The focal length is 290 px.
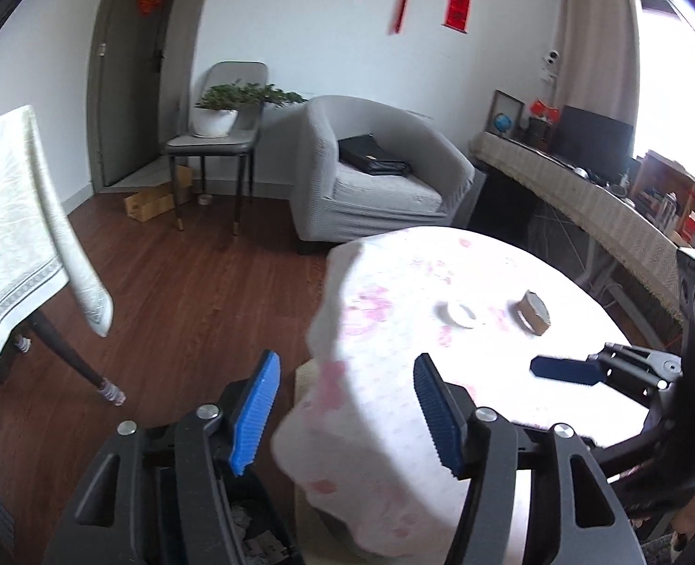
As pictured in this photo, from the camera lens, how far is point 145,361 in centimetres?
66.9

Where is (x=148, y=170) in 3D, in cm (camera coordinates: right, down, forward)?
(-164.9, -93.3, 182.8)

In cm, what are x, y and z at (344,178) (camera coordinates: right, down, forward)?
(-1.2, -39.0, 102.5)

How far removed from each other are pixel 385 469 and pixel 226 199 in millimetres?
1704

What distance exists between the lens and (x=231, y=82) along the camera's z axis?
3.691 ft

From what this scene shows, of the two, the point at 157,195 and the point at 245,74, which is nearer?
the point at 245,74

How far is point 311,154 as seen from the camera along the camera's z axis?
914 mm

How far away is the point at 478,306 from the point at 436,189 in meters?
1.020

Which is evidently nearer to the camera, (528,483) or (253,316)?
(528,483)

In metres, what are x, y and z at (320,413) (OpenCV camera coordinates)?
(-0.020, 0.095, 0.193)

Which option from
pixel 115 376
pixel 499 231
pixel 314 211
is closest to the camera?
pixel 115 376

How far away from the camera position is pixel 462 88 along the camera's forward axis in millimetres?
1305

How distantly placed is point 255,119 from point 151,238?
78.3 centimetres

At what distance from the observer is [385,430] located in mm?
167

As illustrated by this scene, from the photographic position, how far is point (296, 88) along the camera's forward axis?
1.271 meters

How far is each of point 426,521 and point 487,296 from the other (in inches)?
10.18

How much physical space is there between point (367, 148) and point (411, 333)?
4.100 ft

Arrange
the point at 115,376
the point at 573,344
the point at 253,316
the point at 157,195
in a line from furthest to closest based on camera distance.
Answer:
the point at 157,195 → the point at 253,316 → the point at 115,376 → the point at 573,344

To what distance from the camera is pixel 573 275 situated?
1.198m

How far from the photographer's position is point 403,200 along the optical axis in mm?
1097

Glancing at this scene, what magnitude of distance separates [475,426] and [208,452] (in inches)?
3.04

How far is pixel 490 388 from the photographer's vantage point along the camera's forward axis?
0.680 ft

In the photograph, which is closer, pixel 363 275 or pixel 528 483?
pixel 528 483
